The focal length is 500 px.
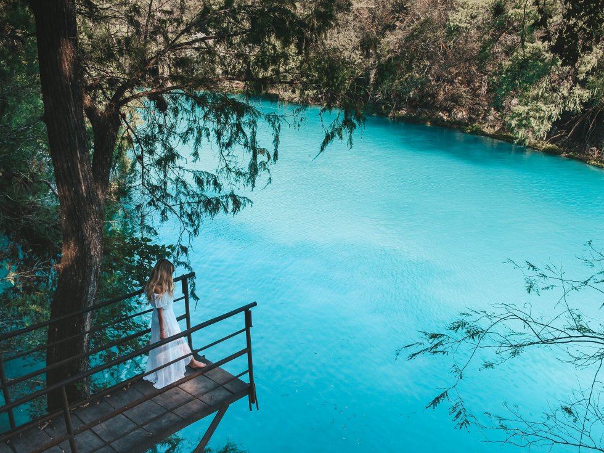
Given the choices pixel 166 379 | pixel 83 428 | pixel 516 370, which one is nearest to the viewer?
pixel 83 428

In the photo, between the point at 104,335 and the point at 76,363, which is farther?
the point at 104,335

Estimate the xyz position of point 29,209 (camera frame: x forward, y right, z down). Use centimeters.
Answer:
(608, -330, -20)

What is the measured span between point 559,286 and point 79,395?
9432mm

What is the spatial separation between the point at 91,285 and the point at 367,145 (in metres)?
16.6

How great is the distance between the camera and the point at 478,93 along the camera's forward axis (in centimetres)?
2115

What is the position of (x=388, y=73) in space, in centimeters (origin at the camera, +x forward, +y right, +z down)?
(503, 87, -154)

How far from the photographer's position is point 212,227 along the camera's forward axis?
12.6 m

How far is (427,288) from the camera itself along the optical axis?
10019 millimetres

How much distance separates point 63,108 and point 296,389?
534 centimetres

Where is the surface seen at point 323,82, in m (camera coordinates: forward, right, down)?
(5.18, 0.22, -1.49)

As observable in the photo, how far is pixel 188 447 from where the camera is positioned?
653cm

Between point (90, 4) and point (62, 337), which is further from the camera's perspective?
point (90, 4)

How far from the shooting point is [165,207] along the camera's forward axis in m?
6.13

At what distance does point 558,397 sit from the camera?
24.2 feet

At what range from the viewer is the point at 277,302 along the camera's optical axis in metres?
9.72

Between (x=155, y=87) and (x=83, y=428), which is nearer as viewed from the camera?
(x=83, y=428)

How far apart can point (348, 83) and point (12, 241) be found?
488cm

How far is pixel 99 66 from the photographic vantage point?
5.64 meters

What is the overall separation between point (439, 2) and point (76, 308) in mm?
18916

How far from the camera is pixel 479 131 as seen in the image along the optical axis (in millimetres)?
20823

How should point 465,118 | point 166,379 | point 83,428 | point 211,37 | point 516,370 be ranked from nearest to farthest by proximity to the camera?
point 83,428 → point 166,379 → point 211,37 → point 516,370 → point 465,118

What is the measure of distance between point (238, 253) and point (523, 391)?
642 centimetres
